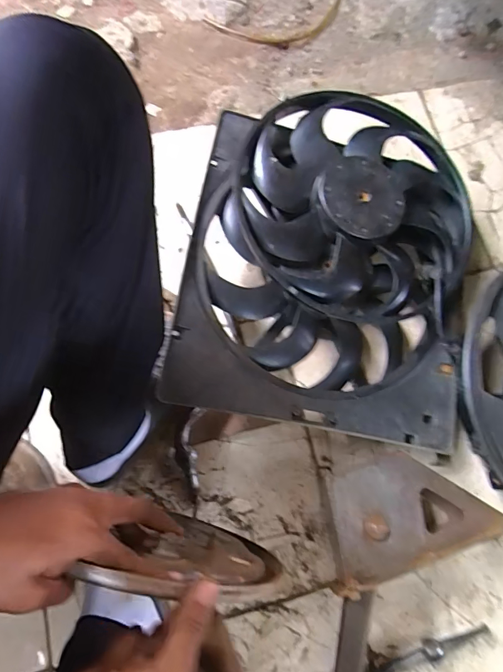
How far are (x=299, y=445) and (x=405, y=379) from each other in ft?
0.60

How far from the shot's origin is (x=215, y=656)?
284mm

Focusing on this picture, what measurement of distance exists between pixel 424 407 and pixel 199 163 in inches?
22.25

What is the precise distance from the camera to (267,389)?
54.3 centimetres

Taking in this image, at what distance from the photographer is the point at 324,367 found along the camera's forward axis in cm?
65.0

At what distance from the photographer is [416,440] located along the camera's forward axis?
0.56 meters

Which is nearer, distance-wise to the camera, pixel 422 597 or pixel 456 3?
pixel 422 597

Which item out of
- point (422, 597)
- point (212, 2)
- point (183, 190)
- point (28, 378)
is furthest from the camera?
point (212, 2)

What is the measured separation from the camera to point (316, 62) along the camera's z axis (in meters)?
0.78

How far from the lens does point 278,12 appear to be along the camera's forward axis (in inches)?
32.27

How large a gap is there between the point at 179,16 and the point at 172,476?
2.855 ft

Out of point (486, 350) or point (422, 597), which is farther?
point (486, 350)

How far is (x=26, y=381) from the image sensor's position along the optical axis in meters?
0.33

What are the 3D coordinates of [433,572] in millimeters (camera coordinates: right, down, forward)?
(249, 325, 556)

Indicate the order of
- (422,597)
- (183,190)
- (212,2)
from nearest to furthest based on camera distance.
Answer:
1. (422,597)
2. (183,190)
3. (212,2)

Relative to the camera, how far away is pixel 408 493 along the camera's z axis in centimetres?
53.3

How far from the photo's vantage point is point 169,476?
595 mm

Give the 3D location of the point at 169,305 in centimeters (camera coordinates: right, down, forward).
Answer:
(-12.9, -4.7, 64.9)

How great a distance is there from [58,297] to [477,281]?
628 mm

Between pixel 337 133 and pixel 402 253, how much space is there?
211 mm

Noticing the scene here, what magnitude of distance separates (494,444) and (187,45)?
34.38 inches

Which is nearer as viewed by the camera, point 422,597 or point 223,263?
point 422,597

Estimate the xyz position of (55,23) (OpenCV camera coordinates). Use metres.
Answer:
(-0.127, -0.202, 0.267)
